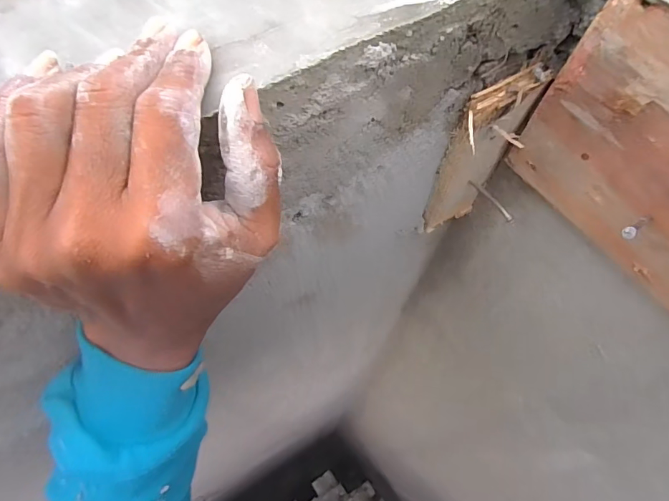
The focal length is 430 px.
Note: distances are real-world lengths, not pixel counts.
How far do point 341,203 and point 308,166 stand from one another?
6.2 centimetres

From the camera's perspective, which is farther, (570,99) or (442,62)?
(570,99)

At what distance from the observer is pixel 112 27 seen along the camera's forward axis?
188 millimetres

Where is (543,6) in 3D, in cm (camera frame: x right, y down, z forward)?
(11.1, -13.0, 23.1)

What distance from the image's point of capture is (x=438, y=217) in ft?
1.320

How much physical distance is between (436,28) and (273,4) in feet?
0.249

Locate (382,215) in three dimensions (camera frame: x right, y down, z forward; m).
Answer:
(0.038, -0.028, 0.347)

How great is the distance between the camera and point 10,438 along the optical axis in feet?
0.946

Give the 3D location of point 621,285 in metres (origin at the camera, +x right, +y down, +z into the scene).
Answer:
(0.213, 0.026, 0.322)

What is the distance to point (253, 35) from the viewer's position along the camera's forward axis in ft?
0.617

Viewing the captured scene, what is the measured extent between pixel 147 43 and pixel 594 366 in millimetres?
446

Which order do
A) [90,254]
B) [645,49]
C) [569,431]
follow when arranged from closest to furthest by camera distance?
1. [90,254]
2. [645,49]
3. [569,431]

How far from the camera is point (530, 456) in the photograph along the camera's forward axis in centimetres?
67.4

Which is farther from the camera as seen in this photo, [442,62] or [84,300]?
[442,62]

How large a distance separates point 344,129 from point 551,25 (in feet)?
0.468

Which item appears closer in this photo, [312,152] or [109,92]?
[109,92]

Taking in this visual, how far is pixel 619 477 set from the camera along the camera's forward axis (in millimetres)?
495

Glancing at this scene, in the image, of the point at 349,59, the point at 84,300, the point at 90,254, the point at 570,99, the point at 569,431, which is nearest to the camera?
the point at 90,254

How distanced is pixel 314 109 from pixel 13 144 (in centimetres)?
11.5

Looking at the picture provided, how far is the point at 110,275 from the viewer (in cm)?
14.0

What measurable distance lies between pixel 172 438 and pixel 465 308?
0.426 meters

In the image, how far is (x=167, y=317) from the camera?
0.581ft

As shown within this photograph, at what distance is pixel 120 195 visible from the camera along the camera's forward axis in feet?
0.455
